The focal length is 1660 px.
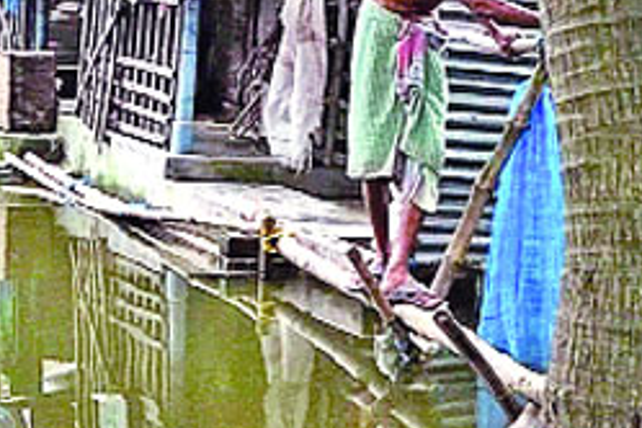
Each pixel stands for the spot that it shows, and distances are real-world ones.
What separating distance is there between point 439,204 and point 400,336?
1.01 metres

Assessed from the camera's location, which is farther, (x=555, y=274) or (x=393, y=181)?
(x=393, y=181)

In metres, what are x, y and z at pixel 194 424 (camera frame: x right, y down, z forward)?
(-0.49, 0.81, 6.48)

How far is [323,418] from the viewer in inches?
261

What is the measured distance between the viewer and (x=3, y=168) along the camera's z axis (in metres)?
14.0

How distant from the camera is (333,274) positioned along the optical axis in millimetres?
7816

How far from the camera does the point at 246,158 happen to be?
36.1 ft

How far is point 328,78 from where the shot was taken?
421 inches

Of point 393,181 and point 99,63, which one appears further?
point 99,63

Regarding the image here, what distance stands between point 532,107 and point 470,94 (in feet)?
6.13

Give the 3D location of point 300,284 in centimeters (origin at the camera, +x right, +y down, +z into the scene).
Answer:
(-11, 38, 902)

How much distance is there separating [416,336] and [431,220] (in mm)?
1192

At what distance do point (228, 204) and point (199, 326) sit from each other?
1927 millimetres

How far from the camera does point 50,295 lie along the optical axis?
896 cm

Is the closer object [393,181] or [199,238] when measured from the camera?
[393,181]

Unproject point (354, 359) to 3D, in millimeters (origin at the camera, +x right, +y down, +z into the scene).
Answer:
(153, 661, 7566)

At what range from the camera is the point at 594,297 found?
4.19 meters

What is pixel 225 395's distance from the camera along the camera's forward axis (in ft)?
22.7

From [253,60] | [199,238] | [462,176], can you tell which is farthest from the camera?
[253,60]

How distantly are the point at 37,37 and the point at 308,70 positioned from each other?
695cm

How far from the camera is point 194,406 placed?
674 cm

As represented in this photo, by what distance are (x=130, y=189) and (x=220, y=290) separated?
10.4 feet

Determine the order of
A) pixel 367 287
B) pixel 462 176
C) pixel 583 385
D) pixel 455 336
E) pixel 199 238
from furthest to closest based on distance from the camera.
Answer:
pixel 199 238 > pixel 462 176 > pixel 367 287 > pixel 455 336 > pixel 583 385
